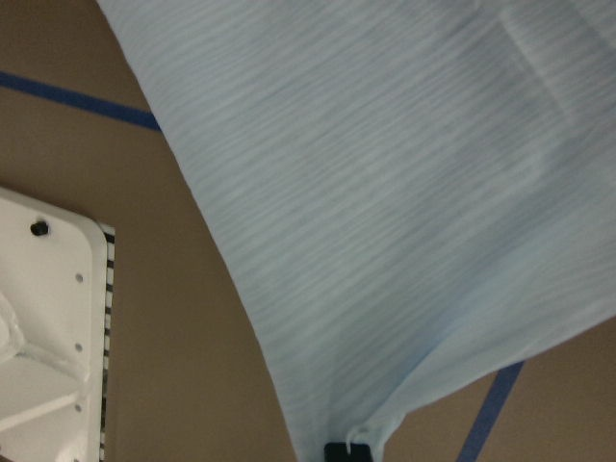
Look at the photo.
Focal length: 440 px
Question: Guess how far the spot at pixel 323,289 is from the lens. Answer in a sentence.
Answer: The distance from the camera to the spot at pixel 323,289 is 226 mm.

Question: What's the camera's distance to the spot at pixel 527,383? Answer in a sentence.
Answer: The spot at pixel 527,383 is at a depth of 241 mm.

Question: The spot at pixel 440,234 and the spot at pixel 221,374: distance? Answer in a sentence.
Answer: A straight line from the spot at pixel 440,234 to the spot at pixel 221,374 would be 181 mm long.

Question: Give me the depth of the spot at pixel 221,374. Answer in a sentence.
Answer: Relative to the camera, the spot at pixel 221,374 sits at a depth of 306 mm.

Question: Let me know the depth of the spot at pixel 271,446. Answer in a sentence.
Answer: From the viewpoint of this photo, the spot at pixel 271,446 is 311 mm away.

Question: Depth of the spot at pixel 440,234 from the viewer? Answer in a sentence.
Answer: The photo places the spot at pixel 440,234 at a depth of 217 mm.

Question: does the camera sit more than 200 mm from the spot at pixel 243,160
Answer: Yes.

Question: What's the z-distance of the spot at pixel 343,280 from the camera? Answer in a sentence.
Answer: The spot at pixel 343,280 sits 223 mm from the camera.

